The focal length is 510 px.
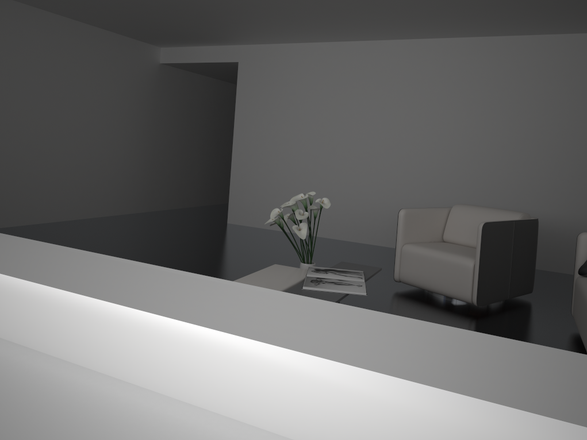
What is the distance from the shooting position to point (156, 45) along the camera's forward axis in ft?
23.9

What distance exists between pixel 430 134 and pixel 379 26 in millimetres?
1388

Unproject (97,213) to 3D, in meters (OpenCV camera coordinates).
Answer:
(-2.63, -0.09, 6.83)

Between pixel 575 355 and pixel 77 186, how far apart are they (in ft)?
21.9

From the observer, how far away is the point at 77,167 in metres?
6.41

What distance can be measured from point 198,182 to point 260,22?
12.5 ft

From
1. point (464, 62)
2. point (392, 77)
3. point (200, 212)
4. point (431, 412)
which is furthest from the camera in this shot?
point (200, 212)

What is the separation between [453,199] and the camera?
578 centimetres

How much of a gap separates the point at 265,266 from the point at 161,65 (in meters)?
4.28

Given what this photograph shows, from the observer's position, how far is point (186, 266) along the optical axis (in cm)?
451

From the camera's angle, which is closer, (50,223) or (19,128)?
(19,128)

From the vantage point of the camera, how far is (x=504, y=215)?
13.7ft

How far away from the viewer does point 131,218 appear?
22.8 feet

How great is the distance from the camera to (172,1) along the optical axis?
4898 millimetres

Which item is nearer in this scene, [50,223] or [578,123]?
[578,123]

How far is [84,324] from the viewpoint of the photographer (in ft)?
1.45

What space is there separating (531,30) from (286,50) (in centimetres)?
296

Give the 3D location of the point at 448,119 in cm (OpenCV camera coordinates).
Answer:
(178, -115, 571)

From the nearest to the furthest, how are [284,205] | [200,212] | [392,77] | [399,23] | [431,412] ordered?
[431,412], [284,205], [399,23], [392,77], [200,212]

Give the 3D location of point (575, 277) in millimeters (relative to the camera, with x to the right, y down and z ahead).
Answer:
(1924, 389, 3530)

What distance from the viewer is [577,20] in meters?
4.61

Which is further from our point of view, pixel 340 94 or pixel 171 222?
pixel 171 222

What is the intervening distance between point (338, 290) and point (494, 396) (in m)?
2.55
